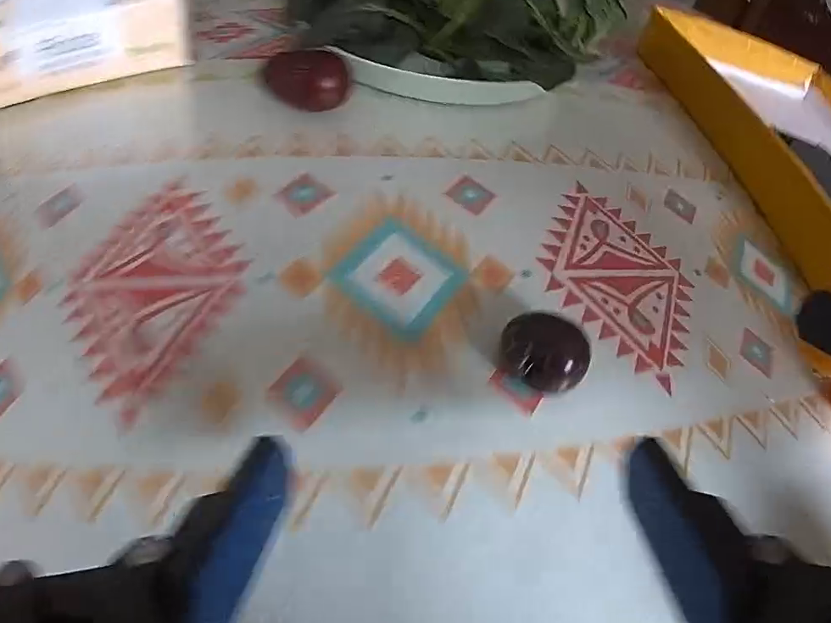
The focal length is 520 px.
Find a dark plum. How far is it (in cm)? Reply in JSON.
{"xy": [544, 364], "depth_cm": 15.8}
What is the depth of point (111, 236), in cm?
17.4
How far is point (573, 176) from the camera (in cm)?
24.9
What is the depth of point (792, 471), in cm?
17.0
